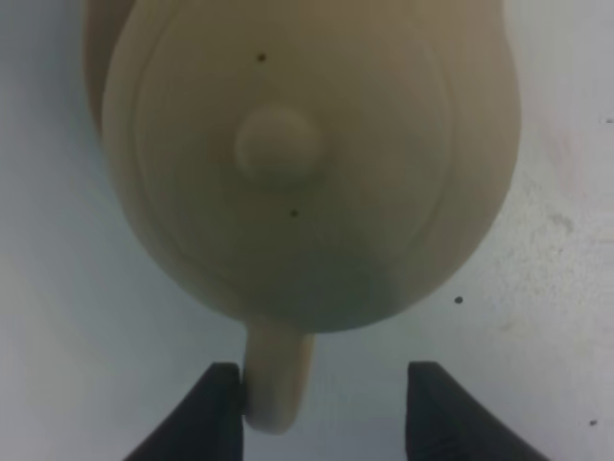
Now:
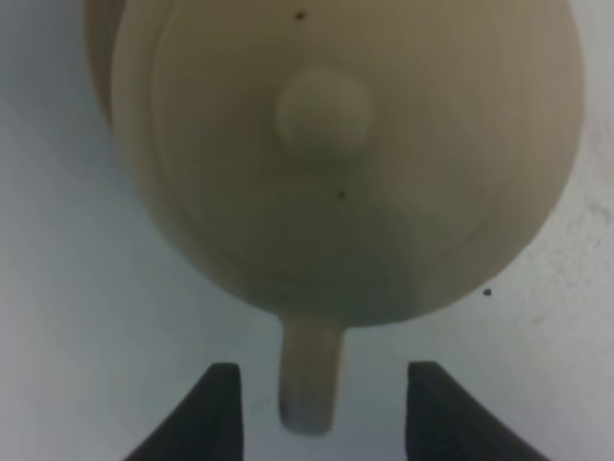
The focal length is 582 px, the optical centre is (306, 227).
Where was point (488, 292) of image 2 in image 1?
[460, 300]
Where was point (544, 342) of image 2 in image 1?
[516, 347]
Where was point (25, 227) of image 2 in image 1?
[27, 245]
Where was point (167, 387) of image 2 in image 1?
[161, 394]
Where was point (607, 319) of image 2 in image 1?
[575, 324]
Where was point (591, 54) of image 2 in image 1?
[543, 74]
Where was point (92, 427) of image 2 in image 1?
[93, 434]
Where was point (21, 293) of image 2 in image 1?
[24, 307]
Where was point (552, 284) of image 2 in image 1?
[520, 291]
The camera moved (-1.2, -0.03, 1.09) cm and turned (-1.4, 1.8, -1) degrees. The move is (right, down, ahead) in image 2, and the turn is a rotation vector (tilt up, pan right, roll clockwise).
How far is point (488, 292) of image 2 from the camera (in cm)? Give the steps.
In image 1: (460, 300)
Lens distortion: small
Without the rotation = (460, 300) rotated by (1.4, -1.8, 1) degrees = (439, 288)
Shift in x = 439 - 488 = -49 px
Pixels from centre = 439 - 306 = 133 px
Depth = (focal length * move right - pixels from centre * move ahead) / shift = (582 * (-1.2) - 133 * 1.09) / (-49) = (-698.4 - 144.97) / (-49) = -843.37 / (-49) = 17.2 cm
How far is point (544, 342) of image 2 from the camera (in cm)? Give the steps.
In image 1: (516, 347)
Lens distortion: small
Without the rotation = (516, 347) rotated by (1.4, -1.8, 1) degrees = (493, 334)
Shift in x = 493 - 544 = -51 px
Pixels from centre = 493 - 306 = 187 px
Depth = (focal length * move right - pixels from centre * move ahead) / shift = (582 * (-1.2) - 187 * 1.09) / (-51) = (-698.4 - 203.83) / (-51) = -902.23 / (-51) = 17.7 cm
